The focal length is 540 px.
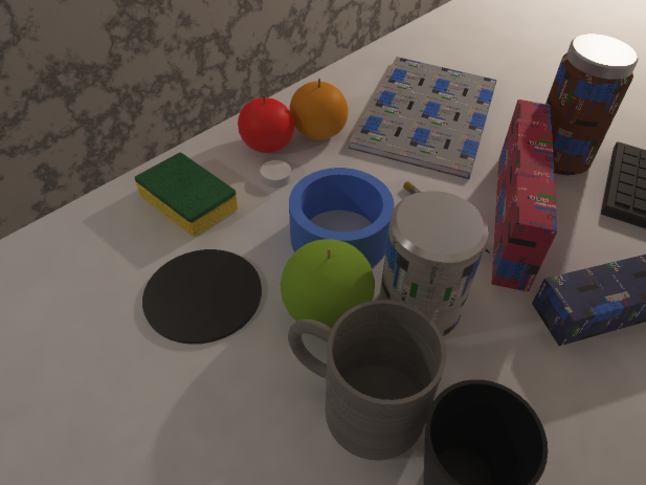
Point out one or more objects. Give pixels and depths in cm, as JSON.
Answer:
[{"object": "cup", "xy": [482, 445], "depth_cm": 37.7}, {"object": "sponge", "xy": [186, 194], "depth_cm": 53.4}, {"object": "box", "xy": [525, 198], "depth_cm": 45.4}, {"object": "coaster", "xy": [202, 296], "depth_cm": 48.1}]

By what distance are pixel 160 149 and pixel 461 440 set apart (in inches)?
27.99

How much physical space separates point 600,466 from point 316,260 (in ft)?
0.859

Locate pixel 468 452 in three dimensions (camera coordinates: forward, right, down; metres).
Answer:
(0.387, 0.106, 0.153)

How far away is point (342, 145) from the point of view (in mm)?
633

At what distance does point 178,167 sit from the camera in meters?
0.561

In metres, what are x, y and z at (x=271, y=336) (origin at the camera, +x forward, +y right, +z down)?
(0.458, -0.042, 0.078)

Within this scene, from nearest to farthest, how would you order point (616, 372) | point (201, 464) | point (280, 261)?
point (201, 464)
point (616, 372)
point (280, 261)

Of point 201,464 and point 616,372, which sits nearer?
point 201,464

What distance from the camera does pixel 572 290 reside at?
0.443 meters

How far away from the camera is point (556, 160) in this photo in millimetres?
588

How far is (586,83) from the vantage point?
51.6cm

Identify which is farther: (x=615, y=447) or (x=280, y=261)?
(x=280, y=261)

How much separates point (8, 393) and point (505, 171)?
474 mm

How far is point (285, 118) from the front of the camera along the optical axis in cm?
58.7

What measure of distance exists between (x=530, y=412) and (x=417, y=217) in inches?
6.13

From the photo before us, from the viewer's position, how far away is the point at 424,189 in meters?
0.584

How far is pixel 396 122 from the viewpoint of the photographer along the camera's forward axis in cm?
65.0
